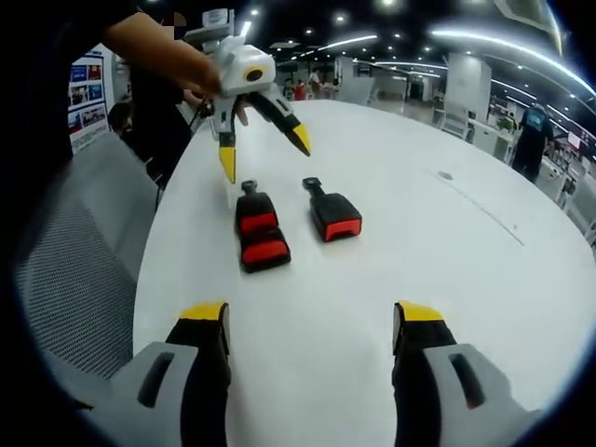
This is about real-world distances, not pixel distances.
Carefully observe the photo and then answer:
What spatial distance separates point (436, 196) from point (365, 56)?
238.72 inches

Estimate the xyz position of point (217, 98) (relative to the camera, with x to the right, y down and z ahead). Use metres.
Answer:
(-0.123, -0.174, 0.223)

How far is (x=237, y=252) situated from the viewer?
0.232 m

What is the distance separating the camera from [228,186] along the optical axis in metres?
0.367

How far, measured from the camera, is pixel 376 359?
0.422 ft

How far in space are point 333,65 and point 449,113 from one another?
402.3cm

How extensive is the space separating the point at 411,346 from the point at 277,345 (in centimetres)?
12.1

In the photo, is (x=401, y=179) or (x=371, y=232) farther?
(x=401, y=179)

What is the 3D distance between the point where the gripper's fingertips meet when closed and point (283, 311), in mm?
58

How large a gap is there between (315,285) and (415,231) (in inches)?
6.59

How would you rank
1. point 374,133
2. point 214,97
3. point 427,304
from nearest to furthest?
1. point 427,304
2. point 214,97
3. point 374,133

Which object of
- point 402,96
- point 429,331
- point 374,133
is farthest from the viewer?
point 402,96

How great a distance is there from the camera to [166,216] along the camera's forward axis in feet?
0.980

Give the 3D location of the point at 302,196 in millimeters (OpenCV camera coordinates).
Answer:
(-2, -40, 328)

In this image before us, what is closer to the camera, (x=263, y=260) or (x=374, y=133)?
(x=263, y=260)

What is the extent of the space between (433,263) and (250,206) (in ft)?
0.811

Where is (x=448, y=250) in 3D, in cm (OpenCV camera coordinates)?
(20.2, 4.2, 21.9)

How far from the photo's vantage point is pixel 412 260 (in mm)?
212

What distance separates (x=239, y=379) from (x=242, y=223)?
0.175 meters

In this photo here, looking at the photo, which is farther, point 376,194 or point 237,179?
point 237,179

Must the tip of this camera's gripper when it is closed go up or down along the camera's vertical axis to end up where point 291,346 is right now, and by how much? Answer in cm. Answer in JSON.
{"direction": "down", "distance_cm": 4.8}

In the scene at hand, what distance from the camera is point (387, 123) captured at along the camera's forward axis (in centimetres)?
80.9

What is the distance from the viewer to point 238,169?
42.8 centimetres

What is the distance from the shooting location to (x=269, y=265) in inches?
8.22

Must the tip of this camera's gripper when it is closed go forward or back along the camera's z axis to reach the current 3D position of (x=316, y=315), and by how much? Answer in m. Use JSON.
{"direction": "forward", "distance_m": 0.043}

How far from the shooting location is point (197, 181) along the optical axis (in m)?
0.399

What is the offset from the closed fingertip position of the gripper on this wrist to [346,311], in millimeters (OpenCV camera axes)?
(37, 25, 44)
